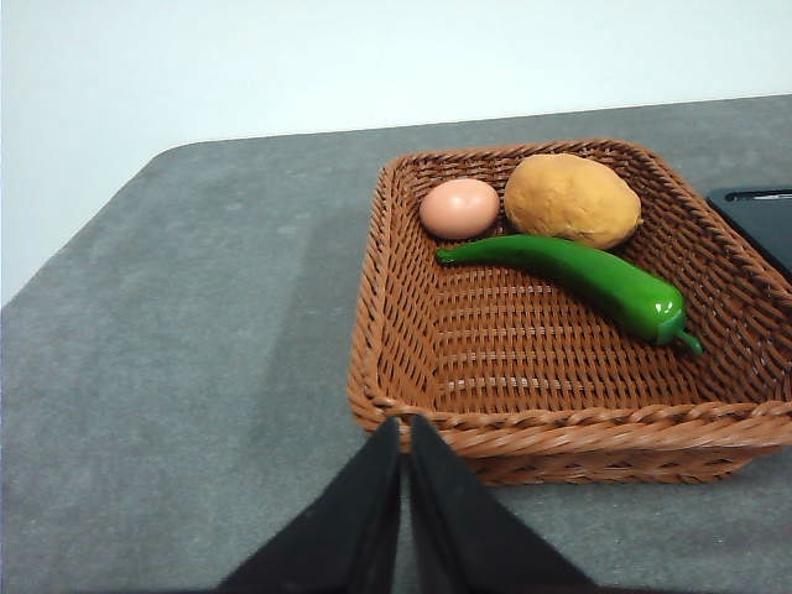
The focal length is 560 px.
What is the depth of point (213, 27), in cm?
63.7
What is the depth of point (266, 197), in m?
0.541
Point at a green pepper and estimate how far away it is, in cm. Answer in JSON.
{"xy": [647, 306], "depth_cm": 29.1}
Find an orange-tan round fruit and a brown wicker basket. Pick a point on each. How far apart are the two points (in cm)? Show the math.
Orange-tan round fruit: pixel (567, 197), depth ≈ 35.8 cm
Brown wicker basket: pixel (529, 383), depth ≈ 28.7 cm
Gap across the image ≈ 11.5 cm
Depth gap = 35.8 - 28.7 = 7.1 cm
Straight-line distance = √(gap across the image² + depth gap²) = √(11.5² + 7.1²) = 13.5 cm
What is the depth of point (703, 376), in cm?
27.8
